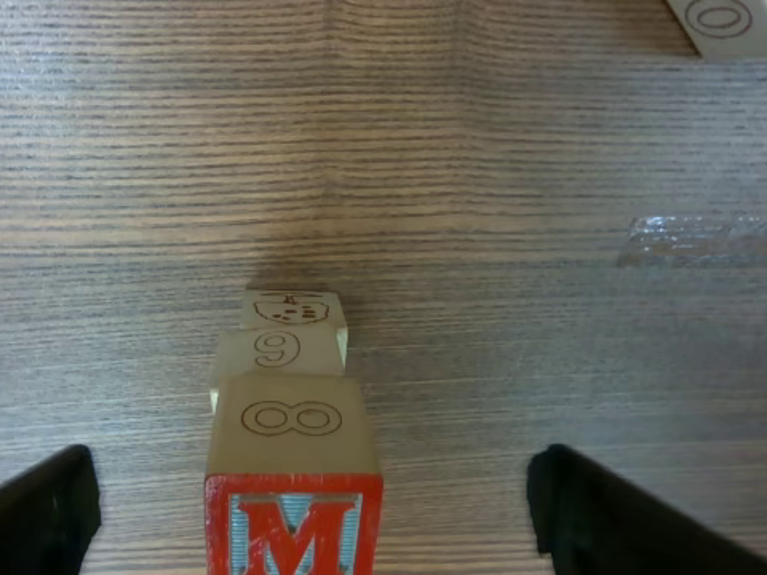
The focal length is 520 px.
> How much lateral travel brings the tool tip in line with the narrow pale wooden-cube tower at x=294, y=473?
Probably 4 mm to the left.
> Quick sanity check: is the pale wooden cube at x=277, y=309 closer than 30 mm to the end effector tips? True or false?
False
